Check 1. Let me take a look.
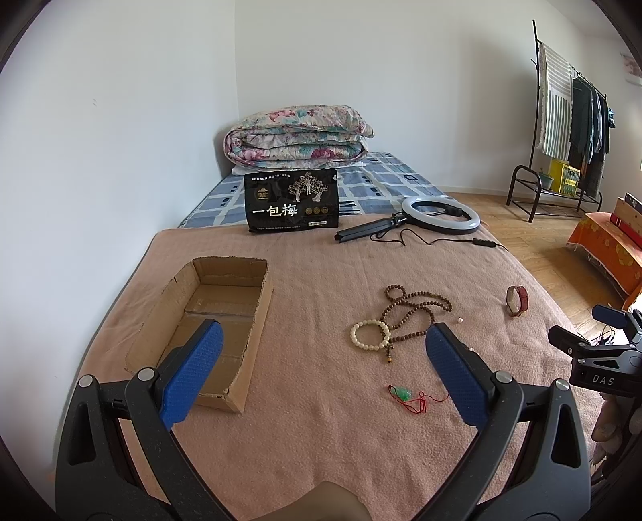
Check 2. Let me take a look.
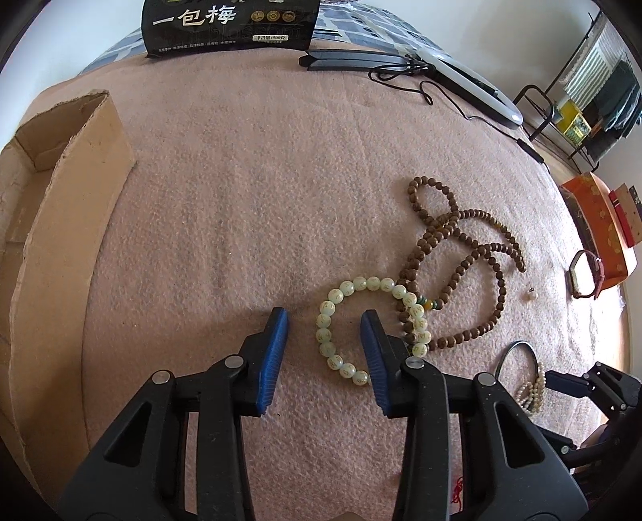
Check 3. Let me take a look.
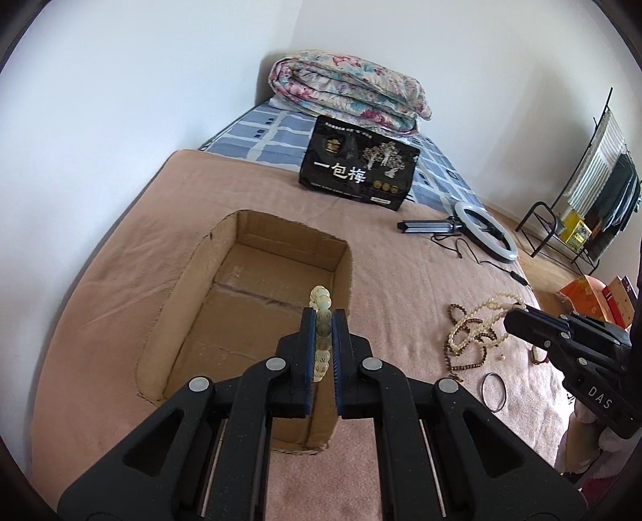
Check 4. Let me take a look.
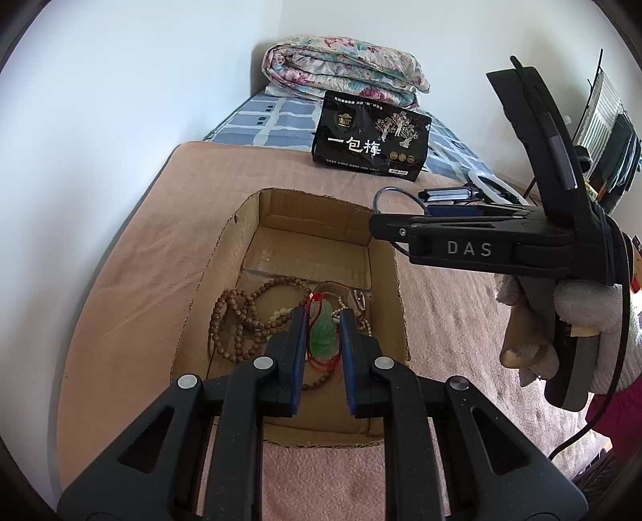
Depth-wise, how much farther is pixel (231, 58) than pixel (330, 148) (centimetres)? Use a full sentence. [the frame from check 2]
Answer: From the camera, pixel (231, 58) is more distant than pixel (330, 148) by 4.3 cm.
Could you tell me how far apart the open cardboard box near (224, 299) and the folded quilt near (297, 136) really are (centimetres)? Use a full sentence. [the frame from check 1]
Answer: The vector from the open cardboard box near (224, 299) to the folded quilt near (297, 136) has a length of 95.2 cm.
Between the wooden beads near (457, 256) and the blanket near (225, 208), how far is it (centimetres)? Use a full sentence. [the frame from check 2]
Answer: From the blanket near (225, 208) to the wooden beads near (457, 256) it is 15.5 cm.
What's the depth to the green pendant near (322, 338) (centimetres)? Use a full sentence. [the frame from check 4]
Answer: The range from the camera to the green pendant near (322, 338) is 11.8 cm.
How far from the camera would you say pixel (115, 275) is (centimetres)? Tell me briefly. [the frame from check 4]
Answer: The depth of pixel (115, 275) is 23.2 cm.
